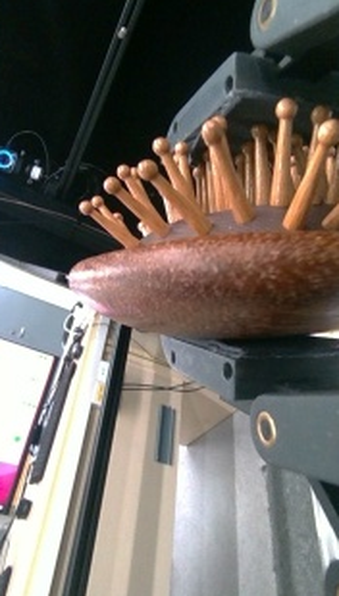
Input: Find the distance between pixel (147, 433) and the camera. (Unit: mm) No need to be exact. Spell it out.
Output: One thousand four hundred fifty-eight millimetres
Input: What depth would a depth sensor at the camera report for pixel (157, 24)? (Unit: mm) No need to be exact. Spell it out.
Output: One thousand seventy-three millimetres
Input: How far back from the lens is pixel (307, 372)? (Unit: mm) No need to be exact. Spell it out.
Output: Eighty-one millimetres
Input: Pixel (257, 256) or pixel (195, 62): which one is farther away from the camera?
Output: Pixel (195, 62)
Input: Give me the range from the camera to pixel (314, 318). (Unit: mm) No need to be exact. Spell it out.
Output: Seventy-three millimetres
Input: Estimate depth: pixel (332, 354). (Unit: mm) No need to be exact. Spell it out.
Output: Eighty-two millimetres
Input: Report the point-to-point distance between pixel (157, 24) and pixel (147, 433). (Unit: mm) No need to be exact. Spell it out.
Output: One thousand two hundred fifty millimetres
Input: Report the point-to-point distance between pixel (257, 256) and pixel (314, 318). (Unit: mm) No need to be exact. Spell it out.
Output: Sixteen millimetres
